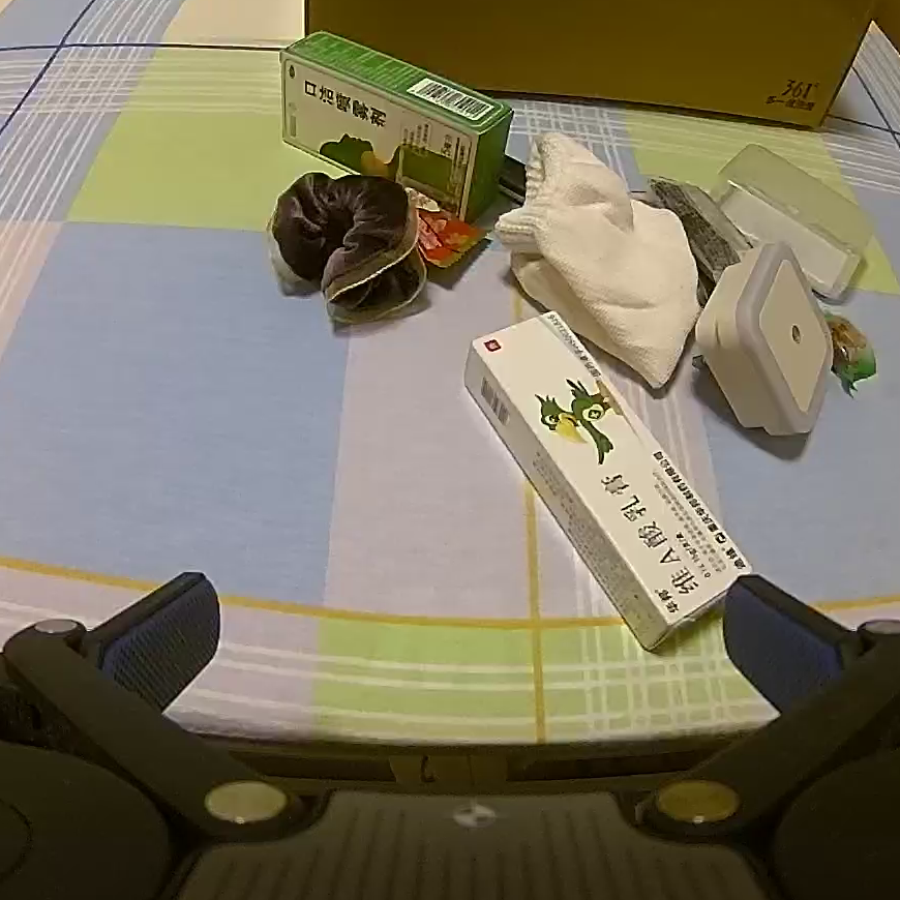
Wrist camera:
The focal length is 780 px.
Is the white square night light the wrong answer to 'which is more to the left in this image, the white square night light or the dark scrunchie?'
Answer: Yes
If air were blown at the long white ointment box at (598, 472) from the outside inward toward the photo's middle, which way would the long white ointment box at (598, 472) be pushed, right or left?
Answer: Left
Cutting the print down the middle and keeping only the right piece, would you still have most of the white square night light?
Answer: Yes
